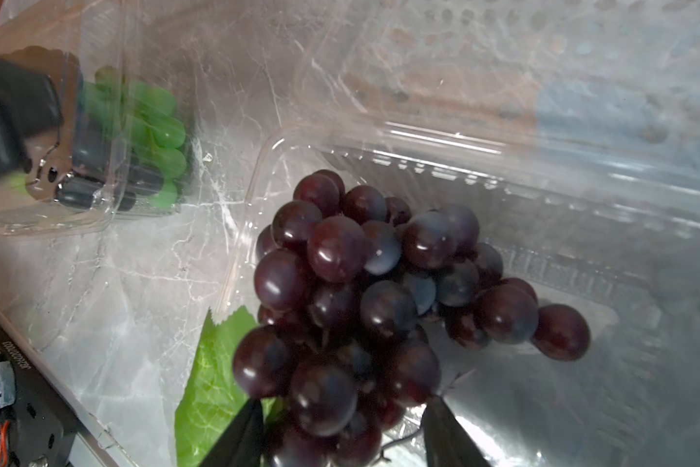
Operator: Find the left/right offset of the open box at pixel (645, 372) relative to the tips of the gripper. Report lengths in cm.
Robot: right by 11.3 cm
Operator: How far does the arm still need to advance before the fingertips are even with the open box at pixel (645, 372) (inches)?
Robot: roughly 1.0 in
